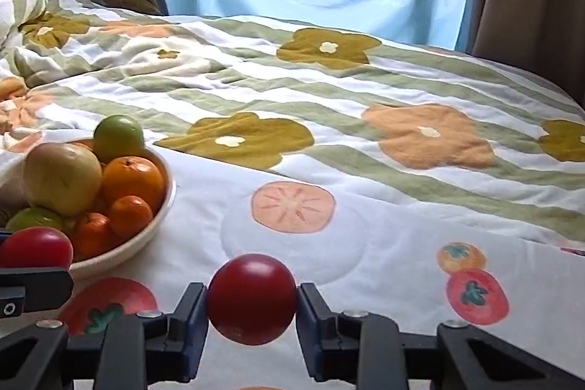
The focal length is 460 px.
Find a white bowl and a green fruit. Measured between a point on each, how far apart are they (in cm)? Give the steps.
White bowl: pixel (103, 263), depth: about 34.3 cm
Green fruit: pixel (117, 135), depth: about 43.1 cm
Difference across the image: about 11.0 cm
Depth difference = 43.1 - 34.3 = 8.8 cm
Straight-line distance = sqrt(difference across the image^2 + depth difference^2) = sqrt(11.0^2 + 8.8^2) = 14.1 cm
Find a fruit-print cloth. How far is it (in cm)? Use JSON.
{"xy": [581, 313], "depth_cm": 31.8}
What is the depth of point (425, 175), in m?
0.796
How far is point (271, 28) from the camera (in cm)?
135.4
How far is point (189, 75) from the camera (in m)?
1.144
